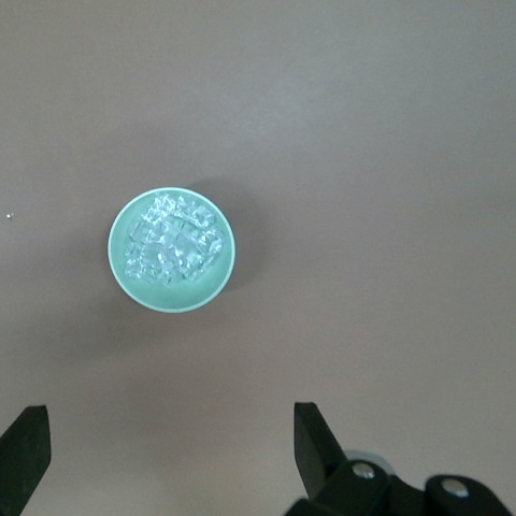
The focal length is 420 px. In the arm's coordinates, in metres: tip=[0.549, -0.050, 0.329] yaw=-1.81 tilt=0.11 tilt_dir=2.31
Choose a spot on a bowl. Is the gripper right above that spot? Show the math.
Bowl: at (221, 277)
Spot straight below the gripper: (203, 256)
Gap right in the image ≈ 0.020 m
Gap up in the image ≈ -0.019 m
Image right, in the arm's axes = (cos(yaw), sin(yaw)) = (cos(-1.81), sin(-1.81)) = (-0.237, -0.972)
Image up, in the arm's axes = (-sin(yaw), cos(yaw)) = (0.972, -0.237)
Move = gap right · image right + gap up · image up = 0.020 · (-0.237, -0.972) + (-0.019) · (0.972, -0.237) = (-0.023, -0.015) m
New position = tip + move = (0.549, -0.050) + (-0.023, -0.015) = (0.526, -0.065) m
Distance to move = √((-0.023)² + (-0.015)²) = 0.027 m
Lined up (within 0.02 m)? 0.027 ≥ 0.02, so no
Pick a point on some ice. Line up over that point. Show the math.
Ice: at (171, 247)
Spot straight below the gripper: (203, 256)
Gap right in the image ≈ -0.036 m
Gap up in the image ≈ 0.011 m
Image right, in the arm's axes = (cos(yaw), sin(yaw)) = (cos(-1.81), sin(-1.81)) = (-0.237, -0.972)
Image up, in the arm's axes = (-sin(yaw), cos(yaw)) = (0.972, -0.237)
Move = gap right · image right + gap up · image up = -0.036 · (-0.237, -0.972) + 0.011 · (0.972, -0.237) = (0.019, 0.032) m
New position = tip + move = (0.549, -0.050) + (0.019, 0.032) = (0.568, -0.018) m
Distance to move = √(0.019² + 0.032²) = 0.037 m
Lined up to begin with (within 0.02 m)? 0.037 ≥ 0.02, so no
